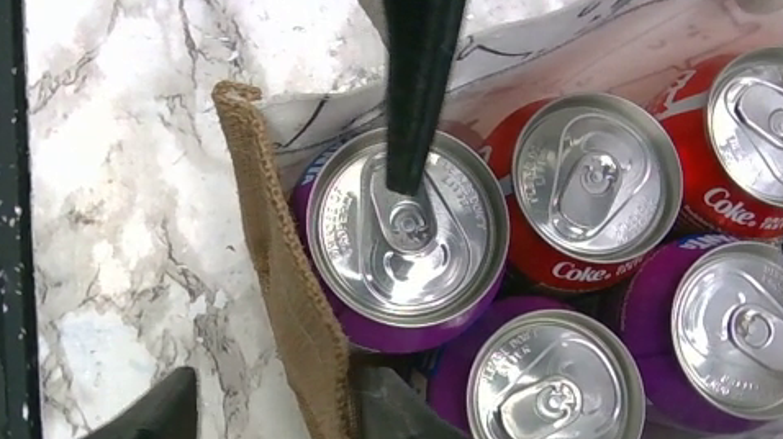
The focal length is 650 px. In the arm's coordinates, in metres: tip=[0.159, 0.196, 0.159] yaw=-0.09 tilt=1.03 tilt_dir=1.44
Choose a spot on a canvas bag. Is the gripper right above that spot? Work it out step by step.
Canvas bag: pixel (687, 9)
Going straight down, the gripper lands at: (267, 386)
Error right in the picture ~ 0.136 m
Error up in the picture ~ 0.121 m
Picture right, in the arm's axes = (cos(yaw), sin(yaw)) = (cos(-0.09), sin(-0.09)) = (0.996, -0.090)
Picture up, in the arm's axes = (-sin(yaw), cos(yaw)) = (0.090, 0.996)
Move = error right * picture right + error up * picture up = 0.136 * (0.996, -0.090) + 0.121 * (0.090, 0.996) = (0.146, 0.108) m
Target = tip + move = (0.159, 0.196) + (0.146, 0.108) = (0.305, 0.304) m
Distance to move = sqrt(0.146**2 + 0.108**2) = 0.182 m
Lined up (within 0.02 m)? 0.182 >= 0.02, so no
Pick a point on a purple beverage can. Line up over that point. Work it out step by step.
Purple beverage can: pixel (410, 267)
Going straight down, the gripper lands at: (267, 386)
Error right in the picture ~ 0.035 m
Error up in the picture ~ 0.029 m
Picture right, in the arm's axes = (cos(yaw), sin(yaw)) = (cos(-0.09), sin(-0.09)) = (0.996, -0.090)
Picture up, in the arm's axes = (-sin(yaw), cos(yaw)) = (0.090, 0.996)
Move = error right * picture right + error up * picture up = 0.035 * (0.996, -0.090) + 0.029 * (0.090, 0.996) = (0.037, 0.026) m
Target = tip + move = (0.159, 0.196) + (0.037, 0.026) = (0.196, 0.222) m
Distance to move = sqrt(0.037**2 + 0.026**2) = 0.045 m
Lined up before moving (within 0.02 m)? 0.045 >= 0.02, so no
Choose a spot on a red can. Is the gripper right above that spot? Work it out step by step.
Red can: pixel (585, 166)
Going straight down, the gripper lands at: (267, 386)
Error right in the picture ~ 0.094 m
Error up in the picture ~ 0.064 m
Picture right, in the arm's axes = (cos(yaw), sin(yaw)) = (cos(-0.09), sin(-0.09)) = (0.996, -0.090)
Picture up, in the arm's axes = (-sin(yaw), cos(yaw)) = (0.090, 0.996)
Move = error right * picture right + error up * picture up = 0.094 * (0.996, -0.090) + 0.064 * (0.090, 0.996) = (0.099, 0.055) m
Target = tip + move = (0.159, 0.196) + (0.099, 0.055) = (0.258, 0.251) m
Distance to move = sqrt(0.099**2 + 0.055**2) = 0.113 m
Lined up (within 0.02 m)? 0.113 >= 0.02, so no
